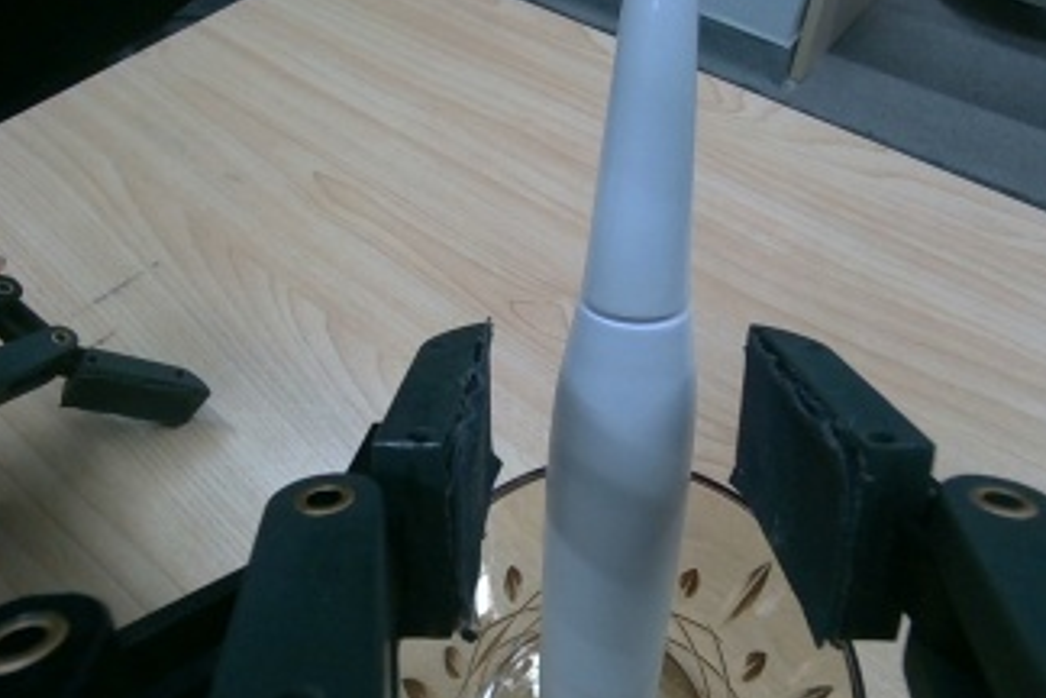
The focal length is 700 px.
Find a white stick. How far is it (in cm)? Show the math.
Pixel: (627, 379)
Endpoints: (574, 332), (690, 341)
Span in the image = sqrt((690 - 574)**2 + (341 - 332)**2) = 116 px
Physical span ~ 1.4 cm
Depth = focal length * physical span / span in the image = 700 * 1.4 / 116 = 8.4 cm
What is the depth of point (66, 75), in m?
1.25
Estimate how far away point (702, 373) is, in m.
0.26
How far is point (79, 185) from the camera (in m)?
0.33
